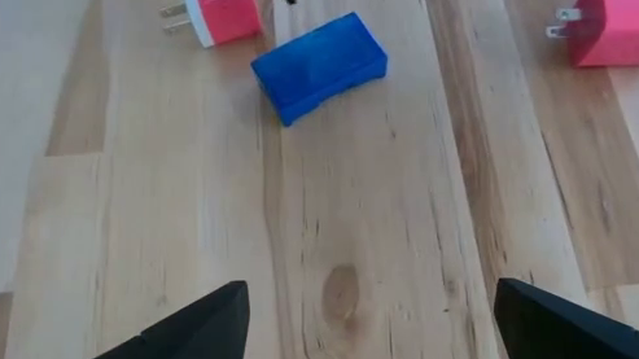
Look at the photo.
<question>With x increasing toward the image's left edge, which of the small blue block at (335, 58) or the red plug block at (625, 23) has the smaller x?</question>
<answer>The red plug block</answer>
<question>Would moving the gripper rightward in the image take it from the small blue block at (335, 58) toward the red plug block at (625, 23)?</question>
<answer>Yes</answer>
